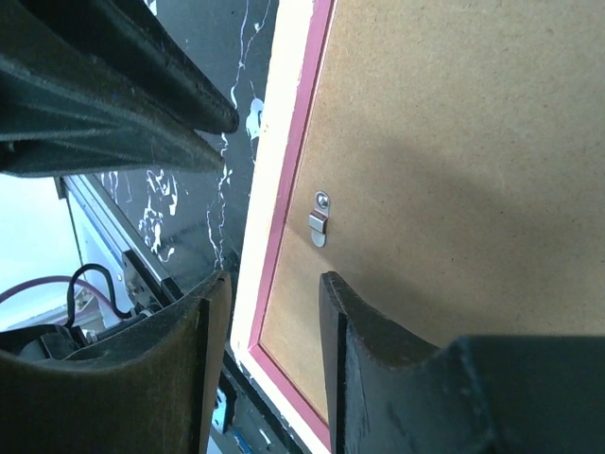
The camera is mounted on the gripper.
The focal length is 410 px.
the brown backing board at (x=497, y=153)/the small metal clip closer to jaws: The small metal clip
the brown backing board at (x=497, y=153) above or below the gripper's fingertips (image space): Above
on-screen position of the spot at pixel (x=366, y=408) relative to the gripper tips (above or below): Below
